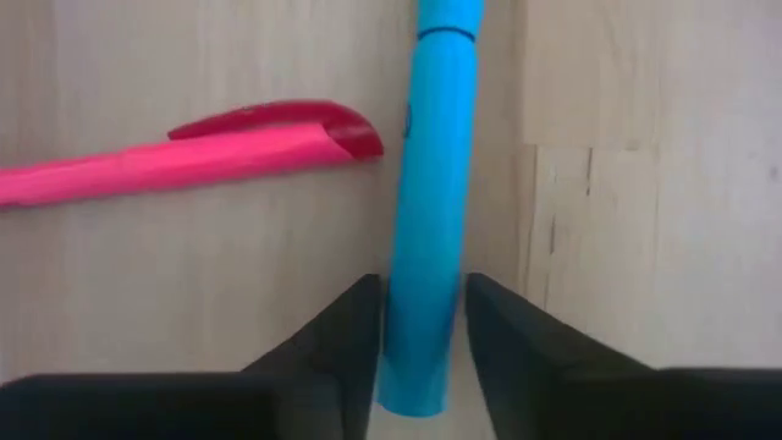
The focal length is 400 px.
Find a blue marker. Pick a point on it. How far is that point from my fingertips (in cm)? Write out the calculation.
Where the fingertips would meet: pixel (425, 290), depth ~ 10.9 cm
Blue marker: pixel (427, 183), depth ~ 9.3 cm
Ahead = object depth - fingertip depth = 9.3 - 10.9 = -1.6 cm
Right of the fingertips ~ -0.1 cm
Down from the fingertips ~ -2.8 cm
Straight-line distance = sqrt(ahead**2 + right**2 + down**2) = sqrt((-1.6)**2 + (-0.1)**2 + (-2.8)**2) = 3.2 cm
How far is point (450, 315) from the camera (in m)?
0.10
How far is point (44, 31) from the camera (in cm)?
10.1
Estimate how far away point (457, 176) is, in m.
0.09
